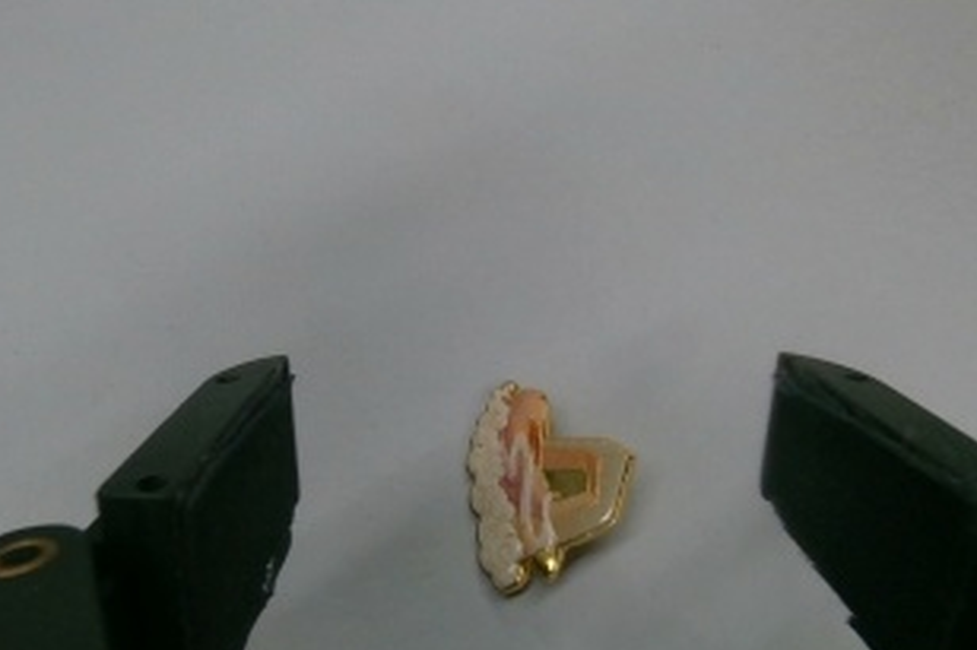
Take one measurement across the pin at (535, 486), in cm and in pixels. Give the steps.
Real size ≈ 2.8 cm
Opposite edges: (482, 566), (567, 439)
Apparent size = sqrt((567 - 482)^2 + (566 - 439)^2) = 153 px
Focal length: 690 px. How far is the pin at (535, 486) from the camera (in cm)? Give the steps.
Depth = focal length * real size / apparent size = 690 * 2.8 / 153 = 12.6 cm
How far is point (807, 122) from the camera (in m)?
0.171
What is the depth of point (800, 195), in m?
0.161
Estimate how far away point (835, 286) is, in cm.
15.0
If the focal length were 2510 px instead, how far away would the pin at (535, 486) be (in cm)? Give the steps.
Depth = focal length * real size / apparent size = 2510 * 2.8 / 153 = 45.9 cm
